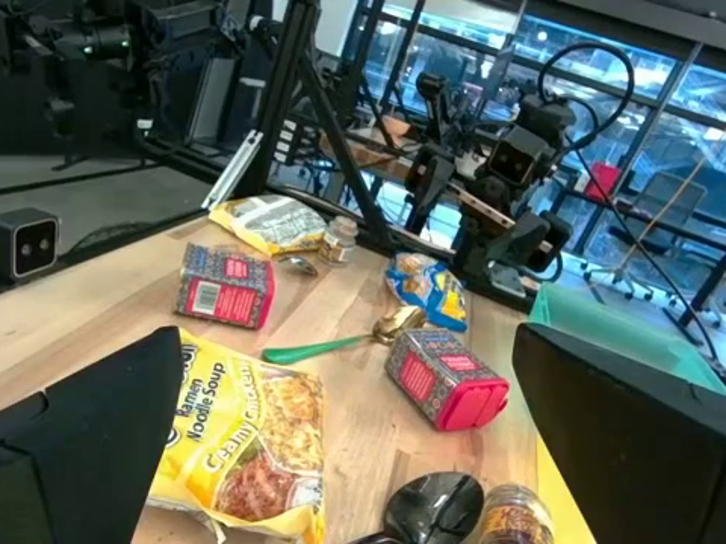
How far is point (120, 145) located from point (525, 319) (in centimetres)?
70.6

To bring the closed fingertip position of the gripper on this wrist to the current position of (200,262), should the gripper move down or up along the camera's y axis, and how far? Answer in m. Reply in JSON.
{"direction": "up", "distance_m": 0.026}

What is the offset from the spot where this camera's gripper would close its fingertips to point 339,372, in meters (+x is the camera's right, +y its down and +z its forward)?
(-0.021, 0.068, 0.314)

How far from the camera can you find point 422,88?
5.291 feet

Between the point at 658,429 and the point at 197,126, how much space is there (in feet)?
12.480

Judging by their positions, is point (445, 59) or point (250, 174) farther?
point (445, 59)

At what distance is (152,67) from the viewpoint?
2.423 feet

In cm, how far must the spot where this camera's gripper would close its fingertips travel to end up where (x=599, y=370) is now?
4.6

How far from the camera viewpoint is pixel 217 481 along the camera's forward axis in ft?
0.766

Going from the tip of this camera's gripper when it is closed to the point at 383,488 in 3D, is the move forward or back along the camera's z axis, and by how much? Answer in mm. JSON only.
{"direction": "forward", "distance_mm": 213}

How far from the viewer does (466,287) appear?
0.740 meters

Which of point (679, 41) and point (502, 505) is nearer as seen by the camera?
point (502, 505)

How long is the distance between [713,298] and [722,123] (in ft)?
4.707

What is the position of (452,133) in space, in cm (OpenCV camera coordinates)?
(31.2, -49.0, 177.7)

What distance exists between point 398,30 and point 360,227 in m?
2.813

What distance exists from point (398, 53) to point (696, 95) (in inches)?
110.77

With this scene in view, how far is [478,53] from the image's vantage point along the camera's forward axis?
13.196 feet

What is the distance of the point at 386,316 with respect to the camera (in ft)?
1.687

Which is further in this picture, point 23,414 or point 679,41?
point 679,41

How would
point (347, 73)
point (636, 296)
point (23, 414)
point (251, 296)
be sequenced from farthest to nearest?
1. point (636, 296)
2. point (347, 73)
3. point (251, 296)
4. point (23, 414)

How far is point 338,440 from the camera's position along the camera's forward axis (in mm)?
348

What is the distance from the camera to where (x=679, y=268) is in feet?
15.002

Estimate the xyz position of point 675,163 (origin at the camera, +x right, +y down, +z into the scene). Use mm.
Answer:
(2612, -913, 4394)

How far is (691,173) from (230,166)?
463.2 cm

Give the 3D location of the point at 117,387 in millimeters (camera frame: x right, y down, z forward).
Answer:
(-39, 18, 74)

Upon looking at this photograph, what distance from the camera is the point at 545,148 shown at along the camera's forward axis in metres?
0.532

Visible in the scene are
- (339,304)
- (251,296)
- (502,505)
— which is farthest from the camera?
(339,304)
